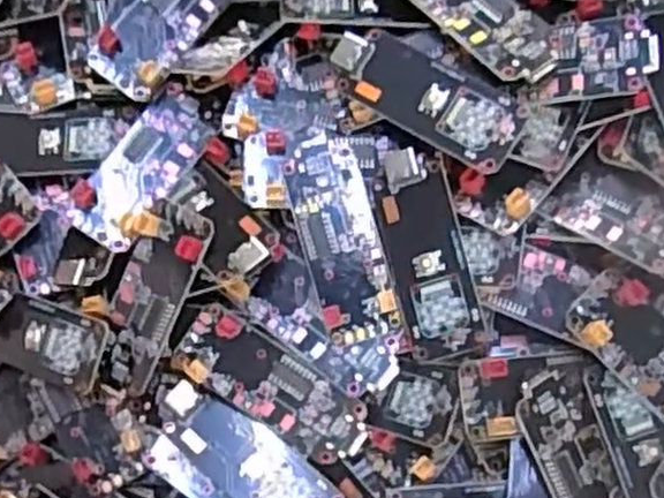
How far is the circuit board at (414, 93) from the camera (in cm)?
21.2
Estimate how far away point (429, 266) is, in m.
0.209
